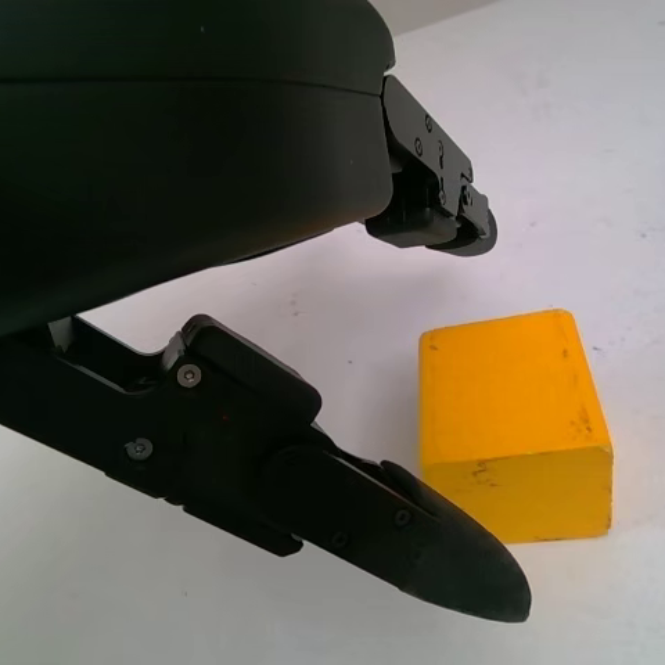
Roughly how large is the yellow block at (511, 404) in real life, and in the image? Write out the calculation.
True size ~ 6.5 cm
Opposite edges: (505, 318), (523, 541)
Size in the image = sqrt((523 - 505)**2 + (541 - 318)**2) = 224 px
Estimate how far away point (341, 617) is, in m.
0.166
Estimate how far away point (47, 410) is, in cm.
7.4
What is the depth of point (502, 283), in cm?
24.0
